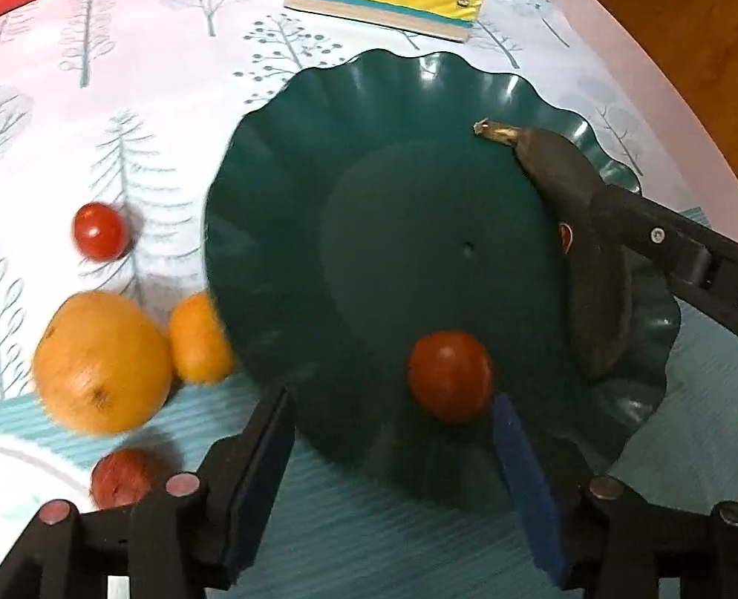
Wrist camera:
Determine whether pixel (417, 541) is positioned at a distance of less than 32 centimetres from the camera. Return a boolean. true
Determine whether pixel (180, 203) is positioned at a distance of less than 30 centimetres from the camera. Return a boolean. true
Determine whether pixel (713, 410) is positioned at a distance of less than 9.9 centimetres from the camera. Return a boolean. false
